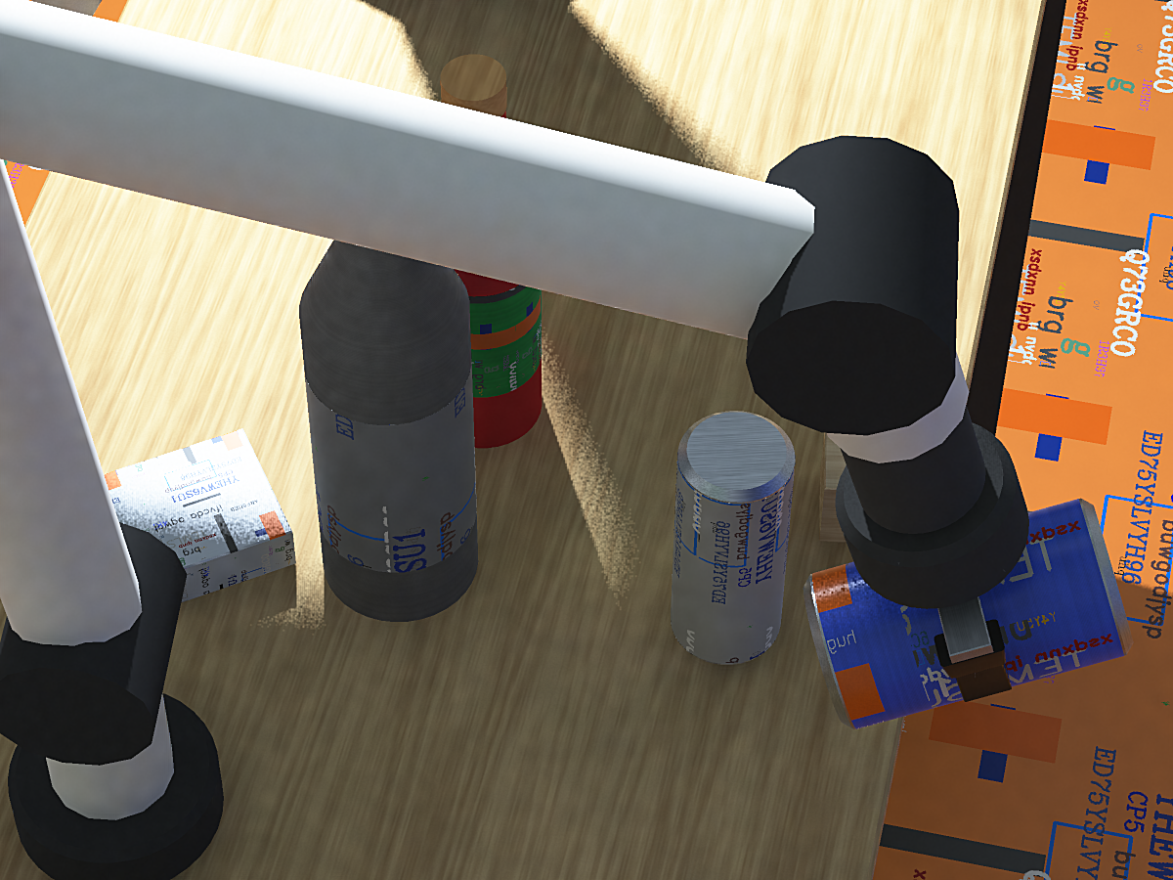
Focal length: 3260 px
From the lens, the can at (x=730, y=536) is about 1.47 metres away.
The 3D distance between the box at (x=207, y=511) and the bottle at (x=391, y=430) comes to 0.16 metres.
Measured from the camera, the bottle at (x=391, y=430) is 1.46 metres away.
In this image, the depth of the box at (x=207, y=511) is roughly 1.58 metres.
